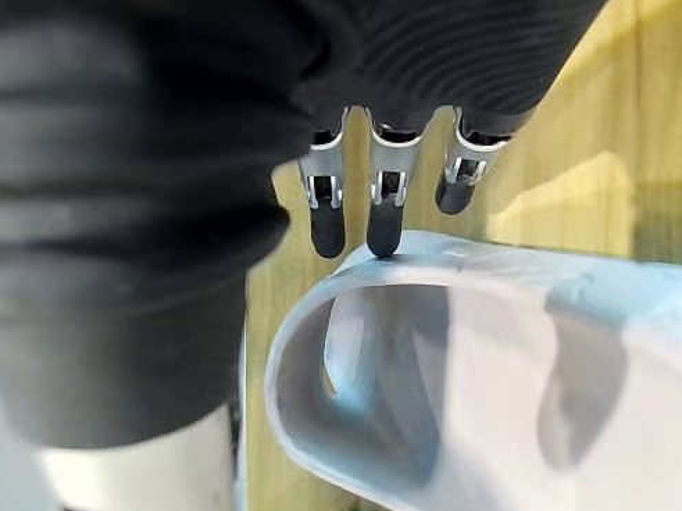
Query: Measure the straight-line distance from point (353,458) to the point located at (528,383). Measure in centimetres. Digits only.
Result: 7.3
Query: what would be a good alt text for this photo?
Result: A black robotic hand with metal-jointed fingers reaches toward a pale, hollow object over a yellowish wooden surface.
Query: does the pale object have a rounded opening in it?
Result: yes, it does
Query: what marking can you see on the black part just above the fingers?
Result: It has fine curved lines running across it, like concentric ridges.
